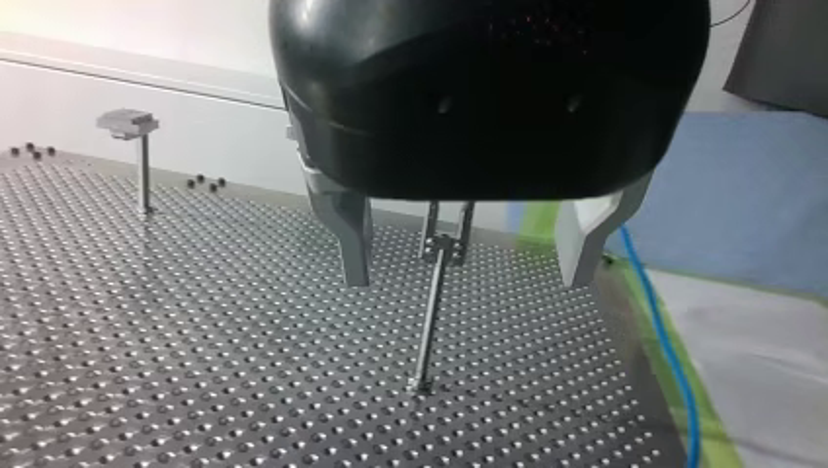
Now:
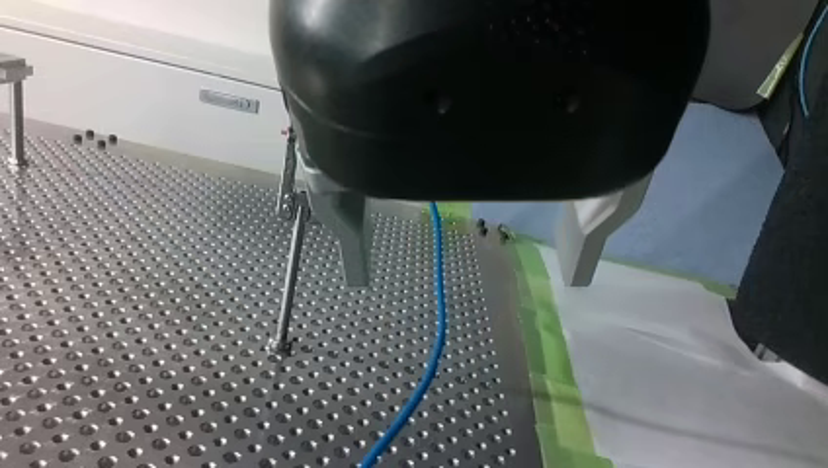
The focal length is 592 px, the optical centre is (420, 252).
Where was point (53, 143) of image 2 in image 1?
[171, 189]
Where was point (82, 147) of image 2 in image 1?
[197, 191]
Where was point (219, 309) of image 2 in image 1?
[356, 349]
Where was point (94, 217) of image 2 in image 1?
[223, 261]
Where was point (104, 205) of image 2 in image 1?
[229, 249]
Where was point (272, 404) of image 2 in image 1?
[427, 447]
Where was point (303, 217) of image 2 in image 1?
[444, 260]
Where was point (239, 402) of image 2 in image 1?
[396, 445]
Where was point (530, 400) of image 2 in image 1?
[677, 438]
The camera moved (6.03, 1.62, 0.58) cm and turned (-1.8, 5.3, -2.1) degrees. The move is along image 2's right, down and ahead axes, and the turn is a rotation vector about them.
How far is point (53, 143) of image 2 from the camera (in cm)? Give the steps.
Same point in image 1: (171, 189)
Lens distortion: small
With the camera's turn undone = (171, 189) rotated by (1.8, -5.3, 2.1) degrees = (106, 156)
Disparity in x = 106 − 53 = 53 px
Pixels from centre = 106 − 420 = -314 px
Depth = (focal length × move right − pixels from centre × move ahead) ÷ disparity = (592 × 6.03 − (-314) × 0.58) ÷ 53 = (3569.76 − (-182.12)) ÷ 53 = 3751.88 ÷ 53 = 70.8 cm
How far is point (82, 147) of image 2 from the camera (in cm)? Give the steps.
Same point in image 1: (197, 191)
Lens distortion: small
With the camera's turn undone = (197, 191) rotated by (1.8, -5.3, 2.1) degrees = (134, 160)
Disparity in x = 134 − 82 = 52 px
Pixels from centre = 134 − 420 = -286 px
Depth = (focal length × move right − pixels from centre × move ahead) ÷ disparity = (592 × 6.03 − (-286) × 0.58) ÷ 52 = (3569.76 − (-165.88)) ÷ 52 = 3735.64 ÷ 52 = 71.8 cm
